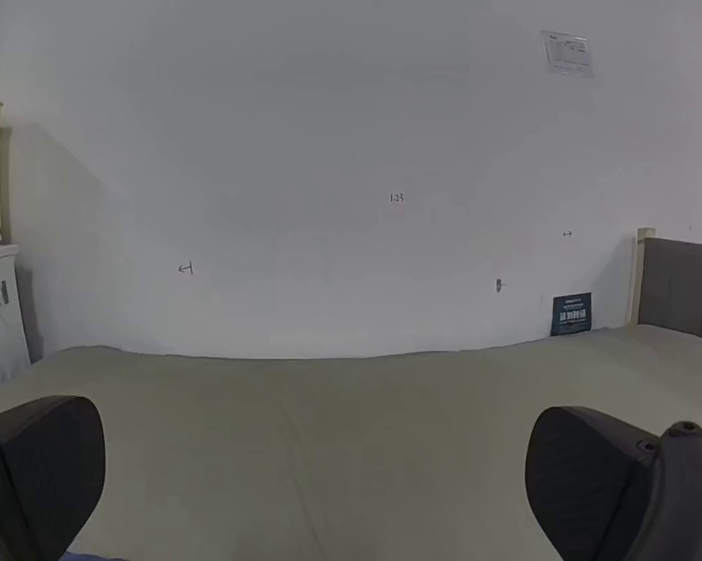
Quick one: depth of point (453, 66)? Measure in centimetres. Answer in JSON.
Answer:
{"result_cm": 105.0}
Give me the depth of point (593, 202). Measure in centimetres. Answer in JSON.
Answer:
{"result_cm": 118.4}
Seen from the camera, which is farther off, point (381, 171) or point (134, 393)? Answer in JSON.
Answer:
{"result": "point (381, 171)"}
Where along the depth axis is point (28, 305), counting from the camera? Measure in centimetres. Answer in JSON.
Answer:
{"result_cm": 107.9}
